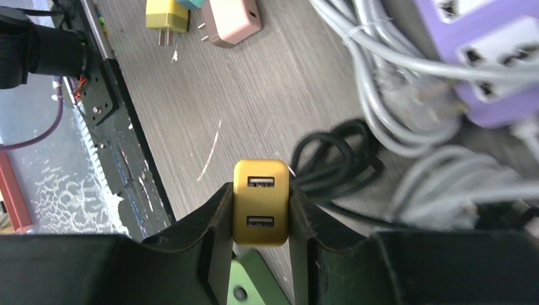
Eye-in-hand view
fingertips—the yellow USB plug located at (260, 175) distance?
1.1in.

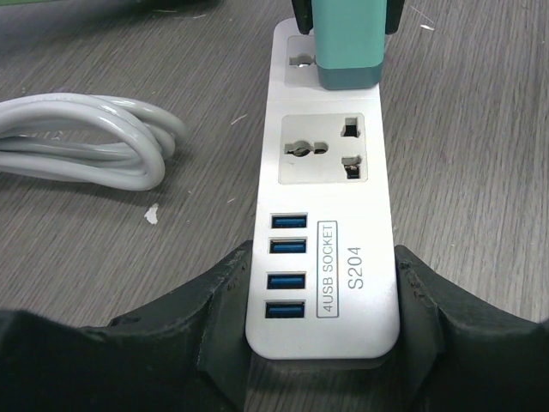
fingertips—the white power strip located at (323, 298) distance?
1.3in.

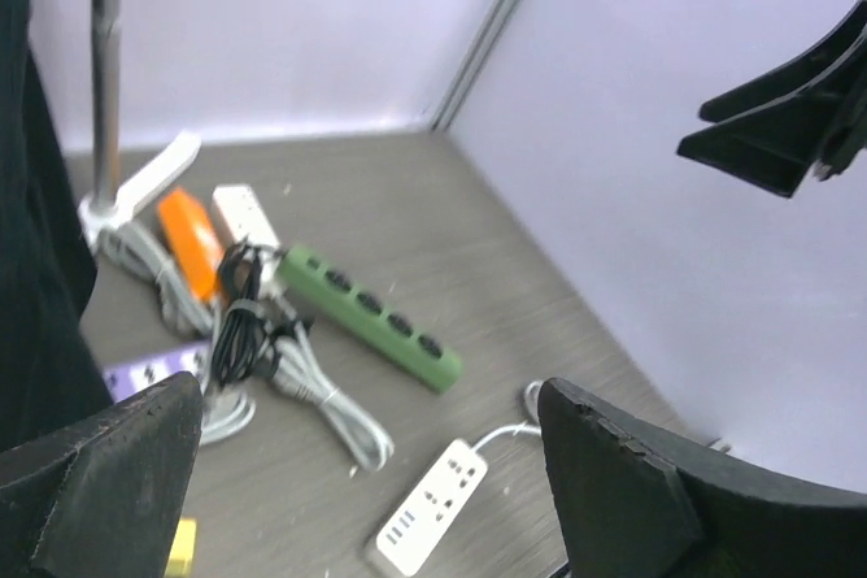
fingertips—the white power strip located at (406, 539) distance?
16.9in.

